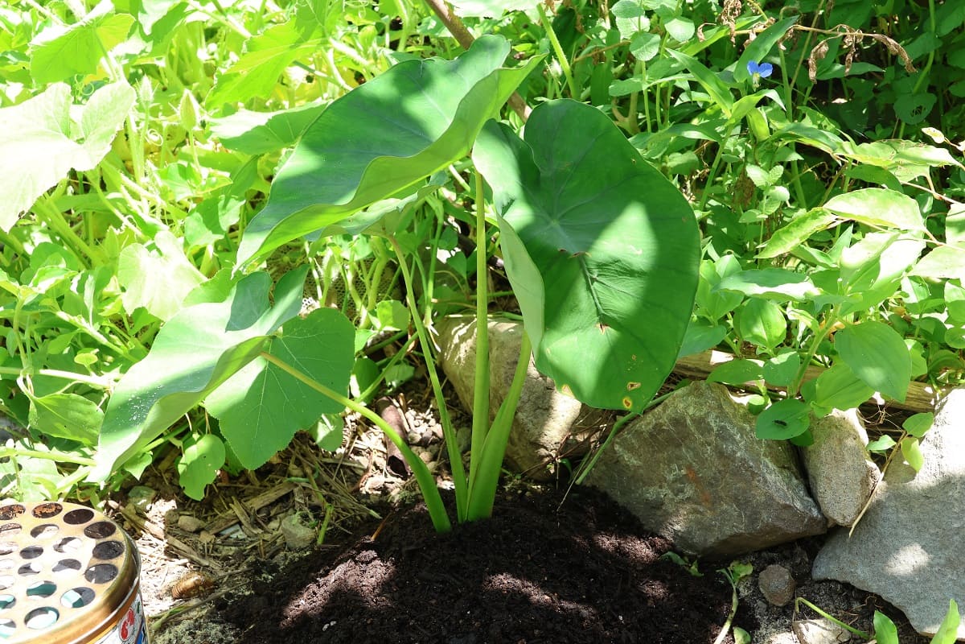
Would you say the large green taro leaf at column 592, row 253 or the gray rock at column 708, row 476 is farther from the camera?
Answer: The gray rock
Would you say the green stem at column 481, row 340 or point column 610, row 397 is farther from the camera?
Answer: The green stem at column 481, row 340
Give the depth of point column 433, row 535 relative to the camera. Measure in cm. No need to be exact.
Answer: Roughly 118 cm
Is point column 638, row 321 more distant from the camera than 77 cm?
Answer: Yes
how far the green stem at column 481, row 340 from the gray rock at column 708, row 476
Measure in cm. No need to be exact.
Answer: Roughly 26 cm
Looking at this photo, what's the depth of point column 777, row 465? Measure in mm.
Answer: Roughly 1198 mm
